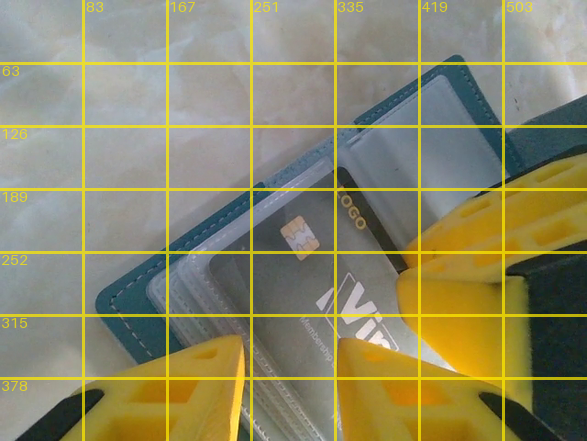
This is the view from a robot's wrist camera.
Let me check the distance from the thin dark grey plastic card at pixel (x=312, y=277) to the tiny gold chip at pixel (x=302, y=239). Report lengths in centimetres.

1.1 cm

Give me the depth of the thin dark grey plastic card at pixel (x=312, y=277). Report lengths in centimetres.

10.6 cm

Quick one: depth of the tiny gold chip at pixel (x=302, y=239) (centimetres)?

10.6 cm

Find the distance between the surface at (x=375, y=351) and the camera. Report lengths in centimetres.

8.1 cm

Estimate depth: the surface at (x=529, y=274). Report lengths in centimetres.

6.8 cm

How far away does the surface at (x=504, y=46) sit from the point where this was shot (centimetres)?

20.1 cm

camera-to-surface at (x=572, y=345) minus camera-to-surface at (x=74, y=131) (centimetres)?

-2.6 cm

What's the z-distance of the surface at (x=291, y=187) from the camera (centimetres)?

10.8 cm

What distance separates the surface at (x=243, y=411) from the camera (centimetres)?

9.4 cm

